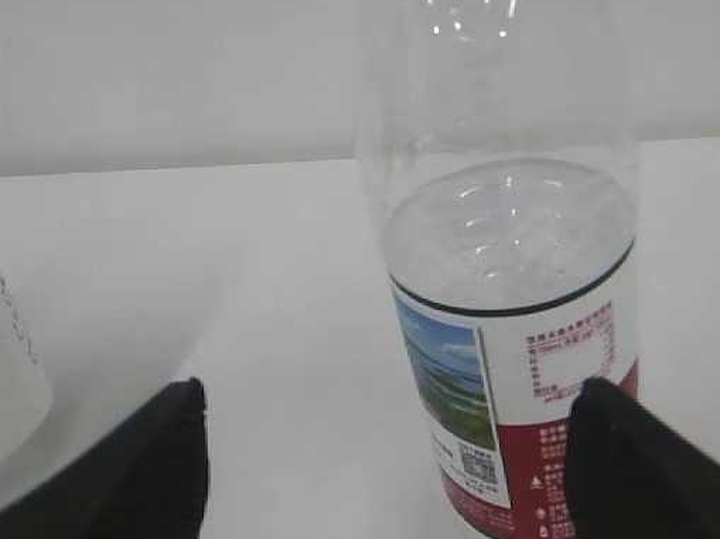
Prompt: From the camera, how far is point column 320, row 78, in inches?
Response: 18.1 inches

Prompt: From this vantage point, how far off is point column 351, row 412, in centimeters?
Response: 29.8 centimeters

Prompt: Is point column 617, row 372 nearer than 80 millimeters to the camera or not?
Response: no

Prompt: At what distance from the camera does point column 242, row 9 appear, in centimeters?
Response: 44.4 centimeters

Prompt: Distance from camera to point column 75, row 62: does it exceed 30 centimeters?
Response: yes

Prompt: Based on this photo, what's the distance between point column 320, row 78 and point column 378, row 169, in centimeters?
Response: 7.1 centimeters

